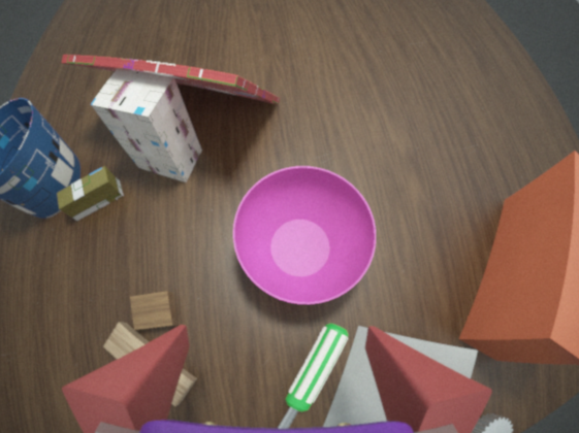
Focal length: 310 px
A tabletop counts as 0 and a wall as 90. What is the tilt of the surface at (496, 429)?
approximately 0 deg
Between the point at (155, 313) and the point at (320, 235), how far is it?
approximately 157 millimeters
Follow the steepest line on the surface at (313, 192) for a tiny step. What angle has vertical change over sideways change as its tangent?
approximately 62 deg
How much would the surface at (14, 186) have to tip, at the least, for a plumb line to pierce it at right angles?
approximately 89 deg
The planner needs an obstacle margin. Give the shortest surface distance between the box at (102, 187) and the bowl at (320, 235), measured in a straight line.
approximately 131 millimeters
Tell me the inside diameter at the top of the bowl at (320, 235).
approximately 101 millimeters
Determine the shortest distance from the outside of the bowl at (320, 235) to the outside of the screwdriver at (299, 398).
approximately 26 millimeters
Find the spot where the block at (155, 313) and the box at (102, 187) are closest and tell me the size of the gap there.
approximately 101 millimeters
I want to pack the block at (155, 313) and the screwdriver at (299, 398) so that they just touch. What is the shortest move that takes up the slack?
approximately 107 millimeters
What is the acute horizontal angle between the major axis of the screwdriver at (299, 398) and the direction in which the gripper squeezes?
approximately 62 deg
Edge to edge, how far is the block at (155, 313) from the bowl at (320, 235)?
approximately 72 millimeters
